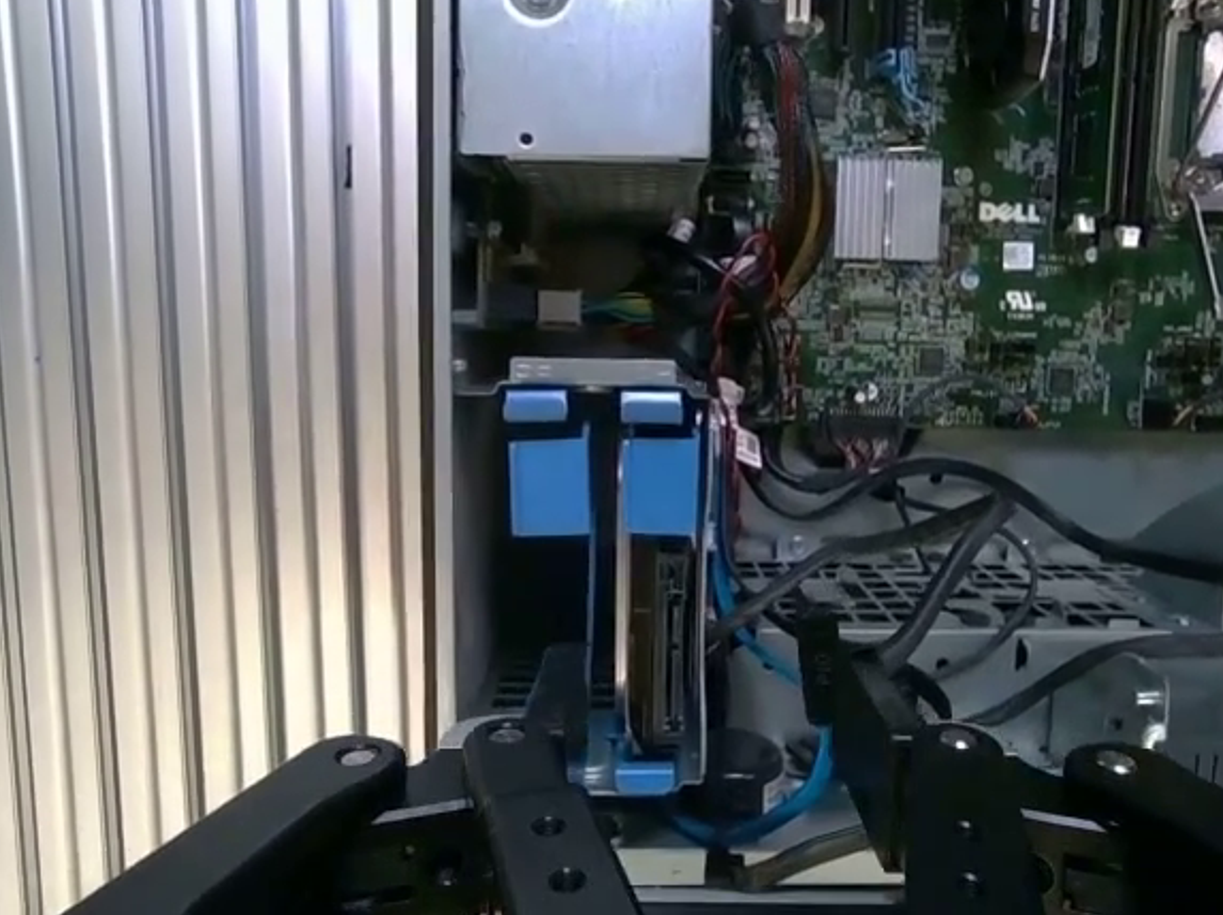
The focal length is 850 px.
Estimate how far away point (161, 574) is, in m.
0.381
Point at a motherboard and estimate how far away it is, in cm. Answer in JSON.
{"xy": [1117, 259], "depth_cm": 35.8}
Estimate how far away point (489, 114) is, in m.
0.207
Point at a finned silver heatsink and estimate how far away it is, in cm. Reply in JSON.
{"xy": [888, 195], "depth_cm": 34.5}
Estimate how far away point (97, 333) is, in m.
0.370
